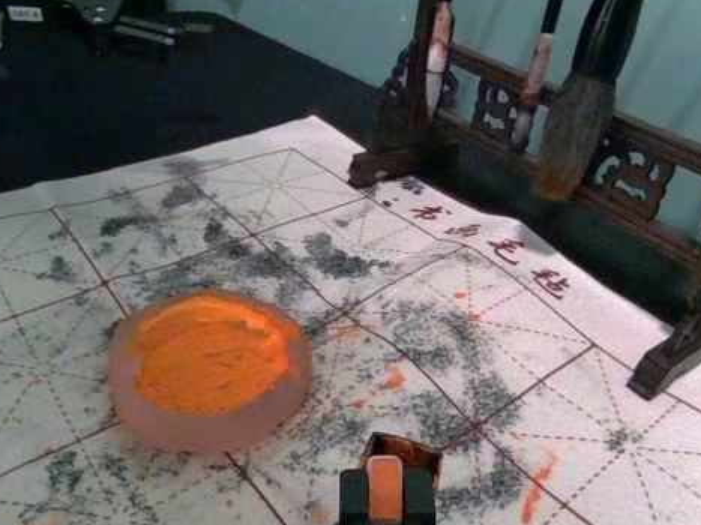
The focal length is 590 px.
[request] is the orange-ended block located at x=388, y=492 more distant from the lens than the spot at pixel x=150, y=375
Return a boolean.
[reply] False
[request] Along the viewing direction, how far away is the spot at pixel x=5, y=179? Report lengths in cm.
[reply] 43 cm.
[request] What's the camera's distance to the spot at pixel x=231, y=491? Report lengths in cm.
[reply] 24 cm.
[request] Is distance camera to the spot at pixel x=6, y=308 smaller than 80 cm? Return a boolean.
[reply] True
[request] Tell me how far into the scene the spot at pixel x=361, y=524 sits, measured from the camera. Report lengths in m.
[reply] 0.14 m.
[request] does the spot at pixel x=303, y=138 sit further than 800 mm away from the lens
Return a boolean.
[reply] False
